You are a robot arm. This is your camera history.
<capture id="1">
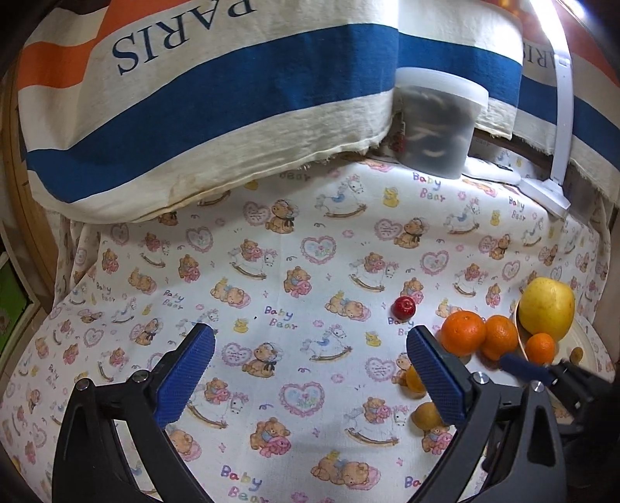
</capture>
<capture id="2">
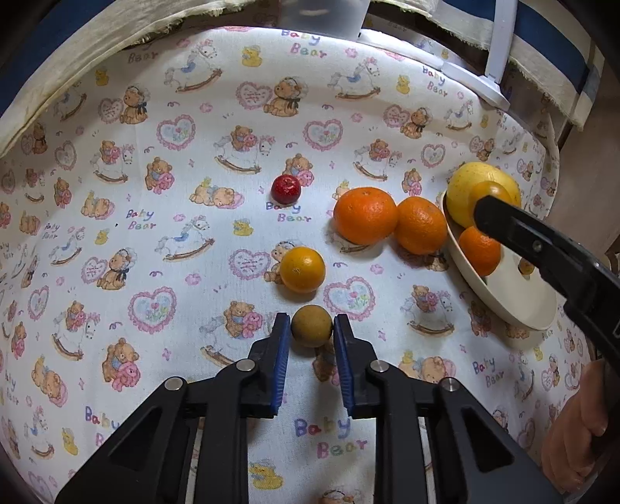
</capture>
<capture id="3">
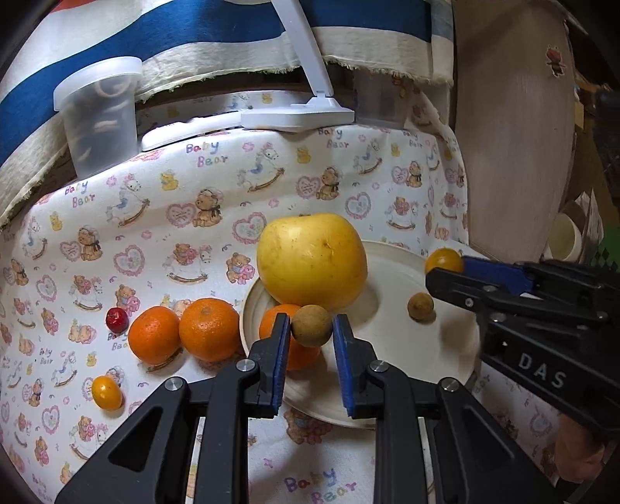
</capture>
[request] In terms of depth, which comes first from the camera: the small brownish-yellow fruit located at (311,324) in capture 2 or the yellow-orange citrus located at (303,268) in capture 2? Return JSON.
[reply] {"answer": "small brownish-yellow fruit"}
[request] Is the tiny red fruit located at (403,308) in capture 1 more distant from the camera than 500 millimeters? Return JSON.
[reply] {"answer": false}
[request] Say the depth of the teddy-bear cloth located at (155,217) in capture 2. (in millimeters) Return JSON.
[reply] {"answer_mm": 172}
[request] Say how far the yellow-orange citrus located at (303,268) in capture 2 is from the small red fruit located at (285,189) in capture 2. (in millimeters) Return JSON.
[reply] {"answer_mm": 86}
